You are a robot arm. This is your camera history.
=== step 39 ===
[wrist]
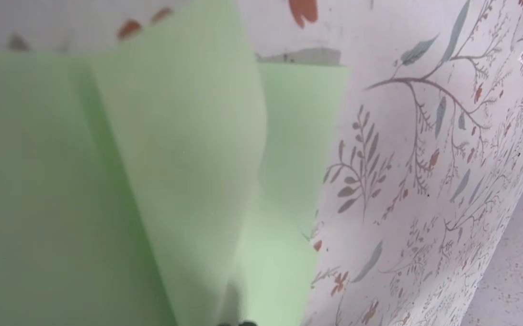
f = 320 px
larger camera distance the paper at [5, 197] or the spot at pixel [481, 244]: spot at pixel [481, 244]
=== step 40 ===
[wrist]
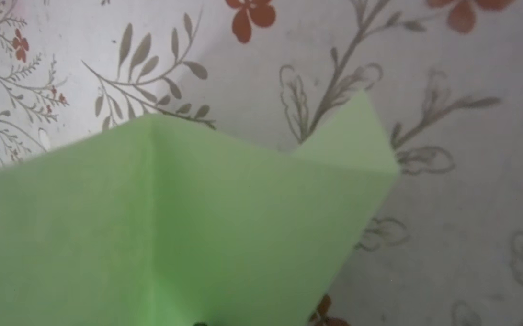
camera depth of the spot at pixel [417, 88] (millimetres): 66
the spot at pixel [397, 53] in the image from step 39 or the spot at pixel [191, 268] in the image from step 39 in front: spot at pixel [191, 268] in the image from step 39
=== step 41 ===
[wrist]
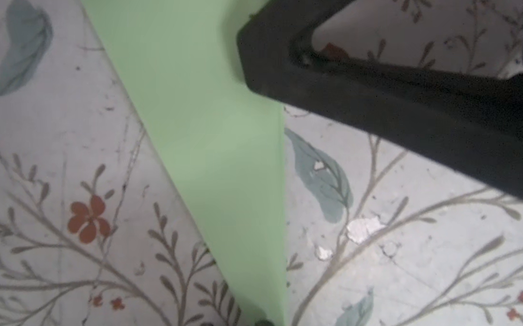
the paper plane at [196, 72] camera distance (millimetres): 89
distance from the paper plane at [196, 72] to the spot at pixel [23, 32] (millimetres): 47
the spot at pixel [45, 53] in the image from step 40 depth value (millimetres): 132
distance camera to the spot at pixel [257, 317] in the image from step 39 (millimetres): 109
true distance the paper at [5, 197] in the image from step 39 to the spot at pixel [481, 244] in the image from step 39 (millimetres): 546
